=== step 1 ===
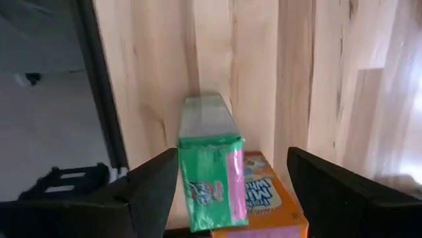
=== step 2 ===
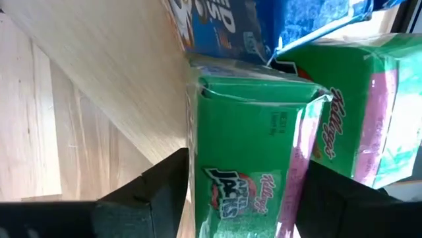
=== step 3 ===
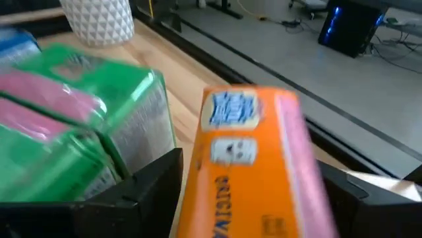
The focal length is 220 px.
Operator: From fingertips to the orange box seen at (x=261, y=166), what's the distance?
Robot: 4.4 centimetres in a straight line.
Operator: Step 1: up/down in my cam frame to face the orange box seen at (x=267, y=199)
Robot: It's down.
